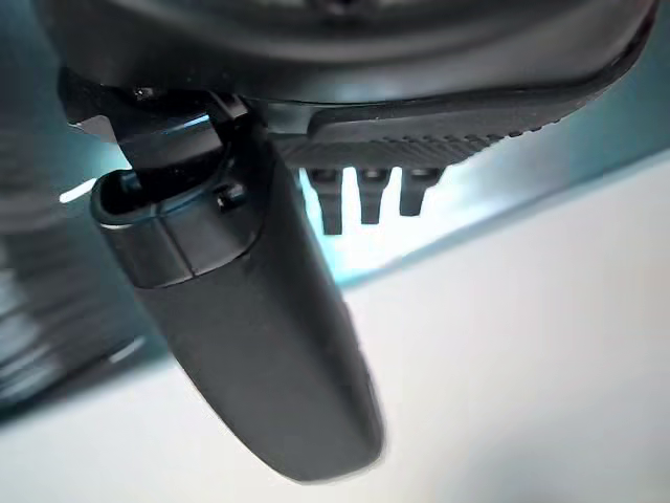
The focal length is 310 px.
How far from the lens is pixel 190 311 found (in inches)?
3.24

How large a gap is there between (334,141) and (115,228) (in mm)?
55

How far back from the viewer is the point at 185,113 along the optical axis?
2.59 inches

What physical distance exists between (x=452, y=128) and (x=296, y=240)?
0.048 m

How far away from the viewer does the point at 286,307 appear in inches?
3.51

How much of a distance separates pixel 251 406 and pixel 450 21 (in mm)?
115

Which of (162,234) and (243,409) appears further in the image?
(243,409)

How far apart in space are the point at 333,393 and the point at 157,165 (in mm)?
87

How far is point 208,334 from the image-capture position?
0.287ft

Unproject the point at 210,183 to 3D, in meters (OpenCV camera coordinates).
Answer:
(-0.027, -0.017, 0.068)

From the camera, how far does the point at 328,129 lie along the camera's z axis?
7.4 cm

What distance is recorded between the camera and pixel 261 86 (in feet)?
0.203

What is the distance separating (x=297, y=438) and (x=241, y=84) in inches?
4.53

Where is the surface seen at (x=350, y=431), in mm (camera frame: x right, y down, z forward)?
(6, 66, 123)

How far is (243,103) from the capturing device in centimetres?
6.9

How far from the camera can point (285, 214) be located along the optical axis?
83 millimetres

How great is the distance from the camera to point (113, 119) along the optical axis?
0.216ft

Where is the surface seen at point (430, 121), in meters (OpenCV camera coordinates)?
(0.022, -0.032, 0.072)

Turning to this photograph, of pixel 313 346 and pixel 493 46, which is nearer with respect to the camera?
pixel 493 46
